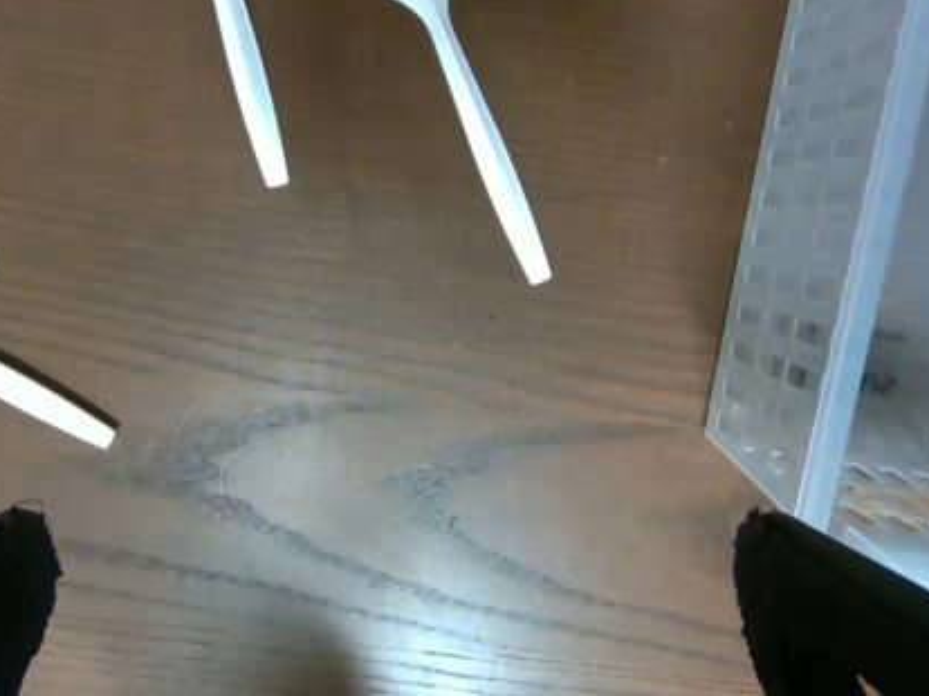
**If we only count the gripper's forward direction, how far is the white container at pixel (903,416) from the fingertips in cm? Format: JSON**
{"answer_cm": 15.5}

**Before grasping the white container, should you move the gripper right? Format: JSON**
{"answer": true}

